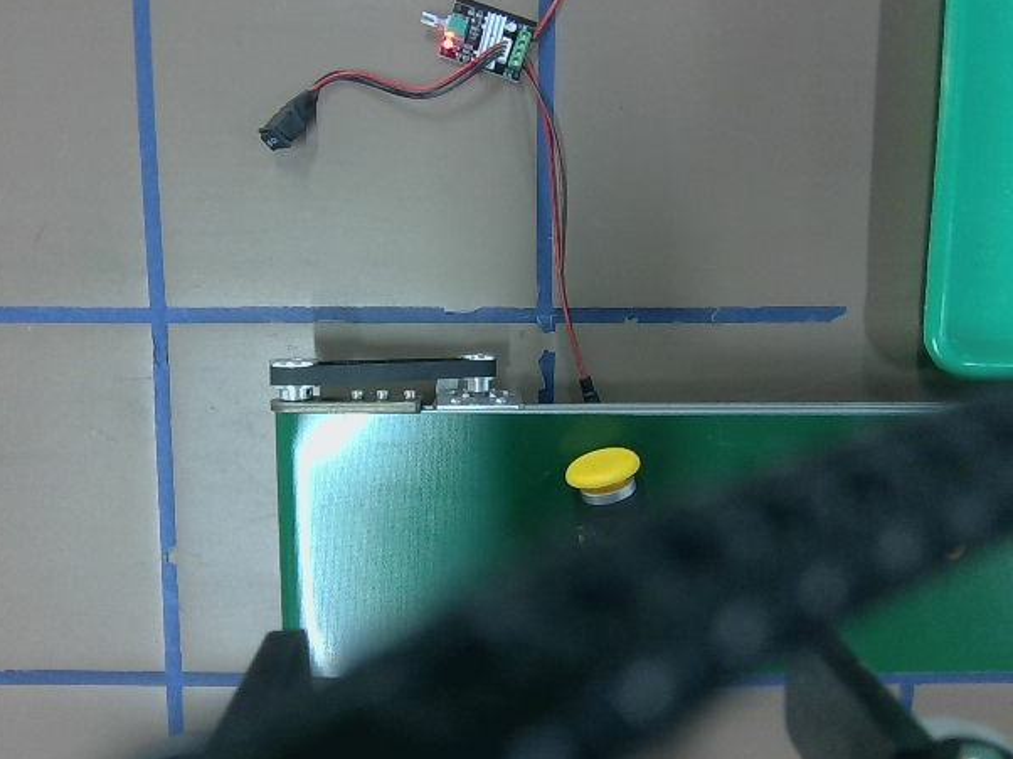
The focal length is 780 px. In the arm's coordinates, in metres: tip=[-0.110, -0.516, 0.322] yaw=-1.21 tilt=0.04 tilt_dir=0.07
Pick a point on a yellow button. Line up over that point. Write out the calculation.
Yellow button: at (606, 470)
Spot straight below the gripper: (501, 433)
Gap right in the image ~ 0.054 m
Gap up in the image ~ -0.020 m
Image right, in the arm's axes = (cos(yaw), sin(yaw)) = (cos(-1.21), sin(-1.21)) = (0.353, -0.936)
Image up, in the arm's axes = (-sin(yaw), cos(yaw)) = (0.936, 0.353)
Move = gap right * image right + gap up * image up = 0.054 * (0.353, -0.936) + (-0.020) * (0.936, 0.353) = (0.000, -0.058) m
Goal = tip + move = (-0.110, -0.516) + (0.000, -0.058) = (-0.110, -0.574) m
Distance to move = sqrt(0.000**2 + (-0.058)**2) = 0.058 m
Lined up already (within 0.02 m)? 0.058 >= 0.02, so no
